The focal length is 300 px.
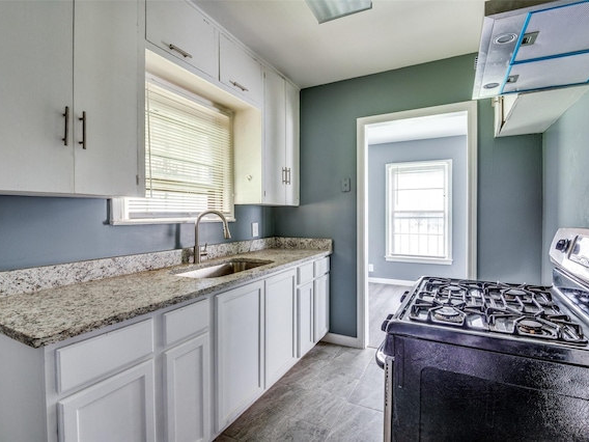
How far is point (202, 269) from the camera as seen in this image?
2091 millimetres

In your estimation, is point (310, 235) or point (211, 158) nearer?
point (211, 158)

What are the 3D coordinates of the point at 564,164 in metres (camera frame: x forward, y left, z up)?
(1.67, -1.52, 0.32)

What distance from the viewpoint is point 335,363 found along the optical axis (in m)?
2.52

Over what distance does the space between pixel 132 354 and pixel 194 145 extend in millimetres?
1553

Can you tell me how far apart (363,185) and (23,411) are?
2546mm

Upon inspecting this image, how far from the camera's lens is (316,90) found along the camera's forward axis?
9.93 feet

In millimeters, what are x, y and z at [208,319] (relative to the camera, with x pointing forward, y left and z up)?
(1498, 419, -482)

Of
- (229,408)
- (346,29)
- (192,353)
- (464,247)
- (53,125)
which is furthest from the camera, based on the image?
(464,247)

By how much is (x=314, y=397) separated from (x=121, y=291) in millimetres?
1436

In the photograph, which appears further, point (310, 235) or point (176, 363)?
point (310, 235)

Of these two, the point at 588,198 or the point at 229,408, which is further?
the point at 229,408

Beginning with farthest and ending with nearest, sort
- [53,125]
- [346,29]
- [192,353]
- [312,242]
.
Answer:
[312,242]
[346,29]
[192,353]
[53,125]

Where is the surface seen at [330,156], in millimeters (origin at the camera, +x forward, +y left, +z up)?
(2965, -355, 636)

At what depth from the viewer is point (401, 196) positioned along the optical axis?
5.25m

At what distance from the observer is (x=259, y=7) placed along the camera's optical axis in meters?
1.85

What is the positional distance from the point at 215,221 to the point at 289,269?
2.33 feet

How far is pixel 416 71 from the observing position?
2.58m

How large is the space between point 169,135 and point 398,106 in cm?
192

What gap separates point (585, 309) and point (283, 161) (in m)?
2.26

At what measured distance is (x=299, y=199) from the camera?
3.10 meters

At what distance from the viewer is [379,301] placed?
434 centimetres

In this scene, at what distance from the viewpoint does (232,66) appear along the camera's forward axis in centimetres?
214
